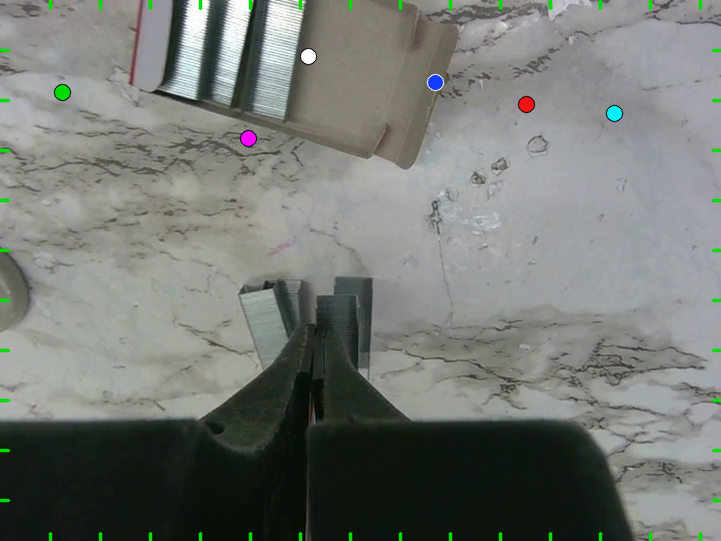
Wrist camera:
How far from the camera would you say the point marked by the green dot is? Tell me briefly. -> Somewhere near 141 millimetres.
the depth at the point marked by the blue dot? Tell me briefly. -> It's roughly 130 millimetres from the lens.
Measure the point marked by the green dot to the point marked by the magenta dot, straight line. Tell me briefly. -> I get 57 millimetres.
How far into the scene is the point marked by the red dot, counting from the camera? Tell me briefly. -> The depth is 141 millimetres.
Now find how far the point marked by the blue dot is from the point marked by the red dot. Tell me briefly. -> Best guess: 30 millimetres.
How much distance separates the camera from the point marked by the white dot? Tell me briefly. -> Around 135 millimetres.
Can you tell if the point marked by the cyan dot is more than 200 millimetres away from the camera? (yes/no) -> no
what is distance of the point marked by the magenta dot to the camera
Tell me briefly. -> Close to 146 millimetres.
